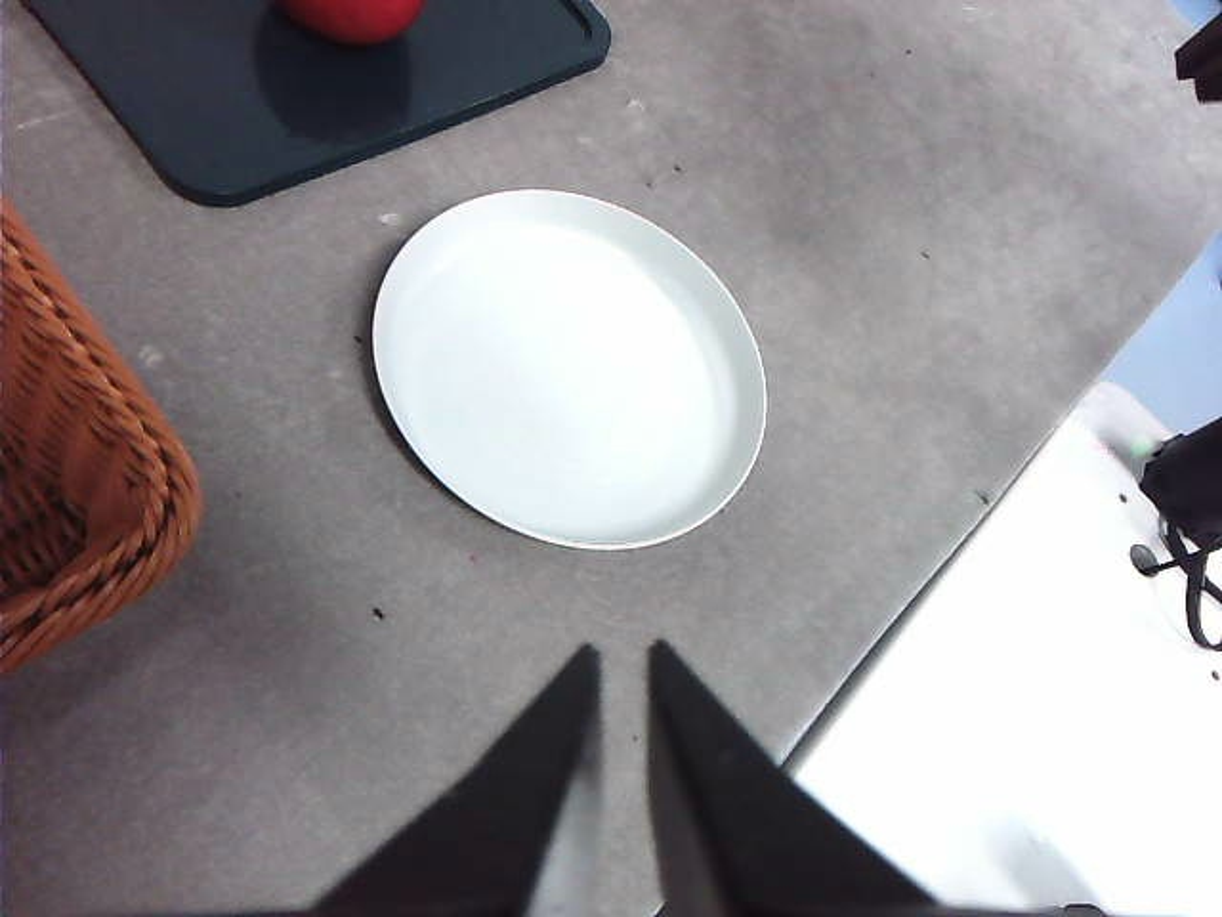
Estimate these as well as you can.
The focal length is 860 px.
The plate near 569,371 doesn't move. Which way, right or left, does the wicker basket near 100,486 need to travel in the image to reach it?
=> Right.
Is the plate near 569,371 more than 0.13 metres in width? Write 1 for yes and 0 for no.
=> 1
